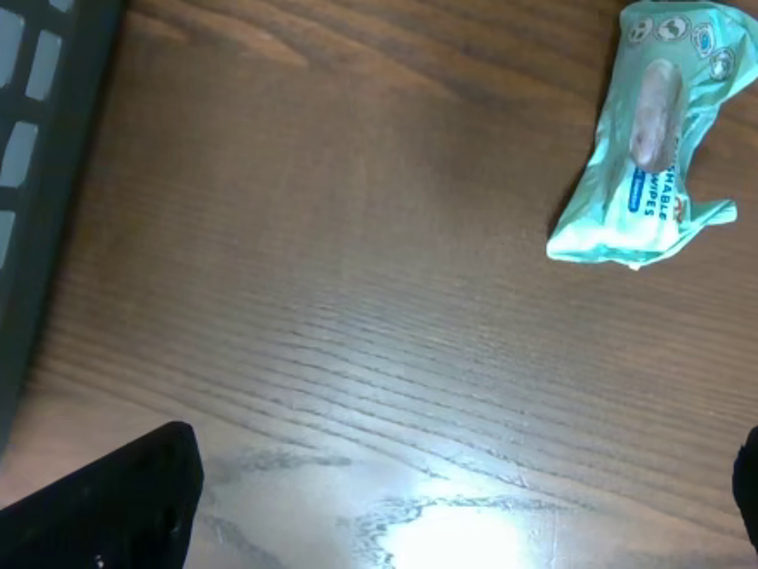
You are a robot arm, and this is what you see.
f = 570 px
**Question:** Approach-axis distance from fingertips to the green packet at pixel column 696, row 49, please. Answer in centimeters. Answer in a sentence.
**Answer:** I'd say 16.7 centimeters.

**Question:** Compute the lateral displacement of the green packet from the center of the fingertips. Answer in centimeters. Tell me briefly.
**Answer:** 9.3 centimeters to the right, roughly.

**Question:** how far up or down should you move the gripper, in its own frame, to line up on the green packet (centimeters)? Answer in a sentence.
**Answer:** You need 4.9 centimeters up.

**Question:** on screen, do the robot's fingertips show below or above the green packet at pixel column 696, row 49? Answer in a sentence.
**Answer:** In the picture, the robot's fingertips are below the green packet at pixel column 696, row 49.

